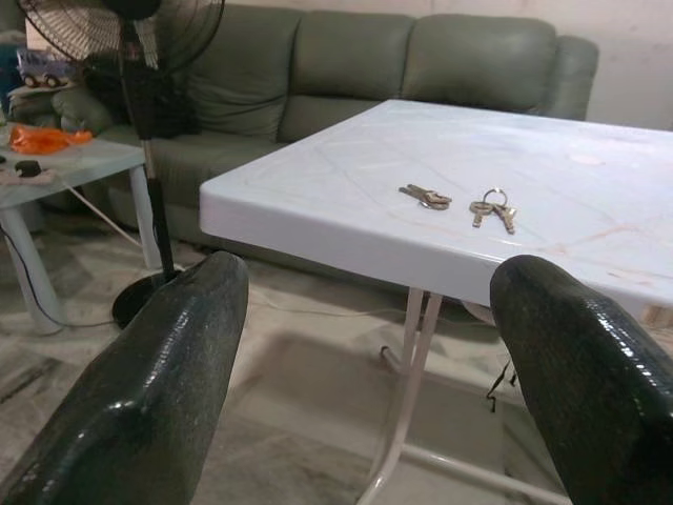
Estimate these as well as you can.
In terms of distance from the camera, does the spot at pixel 636,372 exceed the spot at pixel 227,485? Write 1 for yes and 0 for no.
Answer:
0
Which is nearer in depth, the spot at pixel 67,367 or the spot at pixel 337,166? Answer in a sentence.
Answer:
Looking at the spot at pixel 67,367 and the spot at pixel 337,166, what sits nearer the lens is the spot at pixel 337,166.
The spot at pixel 250,417 — depth? Measure in inches. Answer in a sentence.
Answer:
In this image, the depth of the spot at pixel 250,417 is roughly 39.0 inches.
How far from the camera would you say the spot at pixel 139,76 is? Measure in inches. Answer in a sentence.
Answer:
In camera coordinates, the spot at pixel 139,76 has a depth of 39.8 inches.
Camera-to-spot at pixel 396,262 range? Measure in inches. Use a full sentence.
Answer:
The distance between the camera and the spot at pixel 396,262 comes out to 12.8 inches.
